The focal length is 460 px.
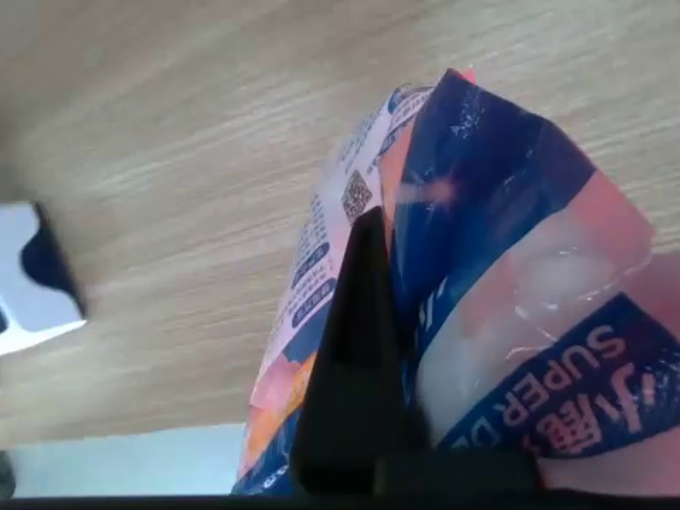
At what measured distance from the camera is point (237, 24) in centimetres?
26.4

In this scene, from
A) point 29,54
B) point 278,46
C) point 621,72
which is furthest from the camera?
point 29,54

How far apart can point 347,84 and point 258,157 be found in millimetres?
68

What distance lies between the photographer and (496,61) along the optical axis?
213 mm

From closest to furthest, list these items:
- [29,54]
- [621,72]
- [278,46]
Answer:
[621,72] < [278,46] < [29,54]

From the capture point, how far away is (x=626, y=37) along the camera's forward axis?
19.1 cm

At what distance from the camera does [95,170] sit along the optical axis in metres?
0.329

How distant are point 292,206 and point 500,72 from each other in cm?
13.0

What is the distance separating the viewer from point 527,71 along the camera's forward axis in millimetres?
208

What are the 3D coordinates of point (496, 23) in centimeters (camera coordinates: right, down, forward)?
(7.2, -10.7, 21.0)

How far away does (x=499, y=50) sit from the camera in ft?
0.694

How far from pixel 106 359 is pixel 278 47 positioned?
26.2 cm

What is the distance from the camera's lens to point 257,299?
0.953ft

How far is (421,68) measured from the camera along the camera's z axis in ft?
0.744

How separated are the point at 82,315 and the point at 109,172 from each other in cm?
11.6

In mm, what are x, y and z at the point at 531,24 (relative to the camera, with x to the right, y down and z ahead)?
(86, -104, 204)

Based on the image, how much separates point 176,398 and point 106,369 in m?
0.068

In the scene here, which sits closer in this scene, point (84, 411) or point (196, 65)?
point (196, 65)

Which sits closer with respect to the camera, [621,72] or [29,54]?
[621,72]

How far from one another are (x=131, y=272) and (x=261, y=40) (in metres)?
0.183

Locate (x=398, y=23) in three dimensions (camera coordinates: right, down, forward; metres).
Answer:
(0.029, -0.115, 0.227)

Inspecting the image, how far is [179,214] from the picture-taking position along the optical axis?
30.4cm

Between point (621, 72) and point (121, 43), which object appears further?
point (121, 43)
